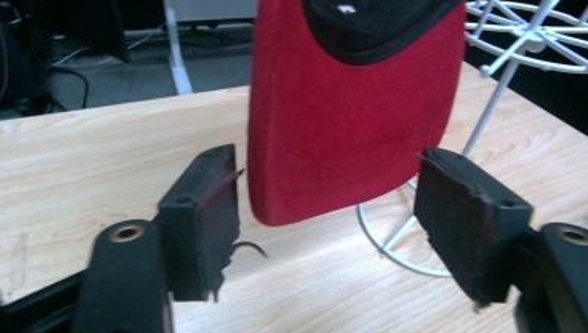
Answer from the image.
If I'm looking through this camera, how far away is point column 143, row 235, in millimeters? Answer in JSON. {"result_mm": 66}
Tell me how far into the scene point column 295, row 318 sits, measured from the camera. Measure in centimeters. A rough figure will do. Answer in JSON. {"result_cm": 26}
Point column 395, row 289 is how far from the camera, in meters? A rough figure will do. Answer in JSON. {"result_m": 0.29}
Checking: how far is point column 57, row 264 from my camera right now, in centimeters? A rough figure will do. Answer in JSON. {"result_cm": 27}
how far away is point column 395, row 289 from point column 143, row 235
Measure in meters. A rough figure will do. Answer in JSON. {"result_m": 0.26}
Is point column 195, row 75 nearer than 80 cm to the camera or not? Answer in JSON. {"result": false}
